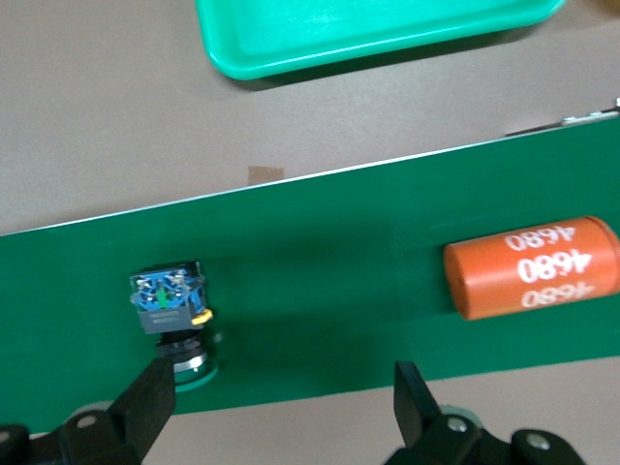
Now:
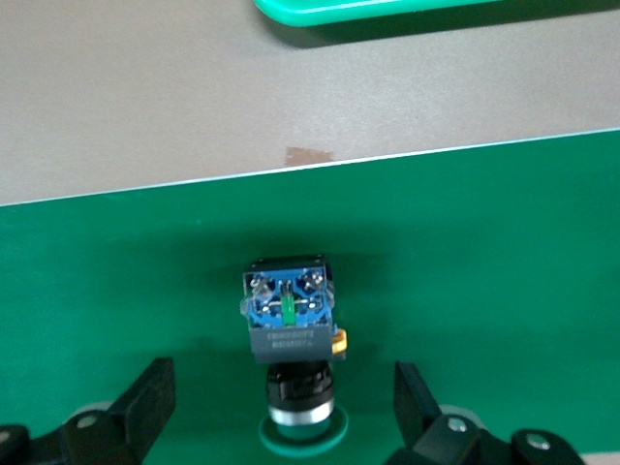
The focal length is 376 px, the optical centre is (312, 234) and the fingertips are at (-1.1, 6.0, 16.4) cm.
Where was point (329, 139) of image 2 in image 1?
[281, 158]
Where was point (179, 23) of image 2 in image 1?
[160, 79]
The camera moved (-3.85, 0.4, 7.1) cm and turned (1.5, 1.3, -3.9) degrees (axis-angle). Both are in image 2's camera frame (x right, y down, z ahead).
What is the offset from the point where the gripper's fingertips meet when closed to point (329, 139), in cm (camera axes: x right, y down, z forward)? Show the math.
In image 1: (281, 158)
Lens distortion: small
Corrected for the turn = (281, 158) rotated by (-1.5, -1.3, 3.9) degrees = (277, 166)
Disparity in x = 277 - 329 = -52 px
Pixels from centre = 277 - 312 = -35 px
Depth = (focal length * move right - pixels from centre * move ahead) / disparity = (376 * (-3.85) - (-35) * 7.1) / (-52) = (-1447.6 - (-248.5)) / (-52) = -1199.1 / (-52) = 23.1 cm
Right of the camera = (x - centre x) * depth / focal length = (329 - 312) * 23.1 / 376 = 1.0 cm
Down from the camera = (y - centre y) * depth / focal length = (139 - 234) * 23.1 / 376 = -5.8 cm
Offset = (right, down, depth) - fingertips = (1.0, -5.8, 23.1) - (-1.1, 6.0, 16.4) = (2.1, -11.8, 6.7) cm
Between the fingers? no
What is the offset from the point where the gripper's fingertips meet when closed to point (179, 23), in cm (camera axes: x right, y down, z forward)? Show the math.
In image 1: (160, 79)
Lens distortion: small
Corrected for the turn = (160, 79) rotated by (-1.5, -1.3, 3.9) degrees = (162, 79)
Disparity in y = 79 - 23 = 56 px
Pixels from centre = 79 - 234 = -155 px
Depth = (focal length * move down - pixels from centre * move ahead) / disparity = (376 * 0.4 - (-155) * 7.1) / 56 = (150.4 - (-1100.5)) / 56 = 1250.9 / 56 = 22.3 cm
Right of the camera = (x - centre x) * depth / focal length = (179 - 312) * 22.3 / 376 = -7.9 cm
Down from the camera = (y - centre y) * depth / focal length = (23 - 234) * 22.3 / 376 = -12.5 cm
Offset = (right, down, depth) - fingertips = (-7.9, -12.5, 22.3) - (-1.1, 6.0, 16.4) = (-6.8, -18.5, 5.9) cm
Between the fingers? no
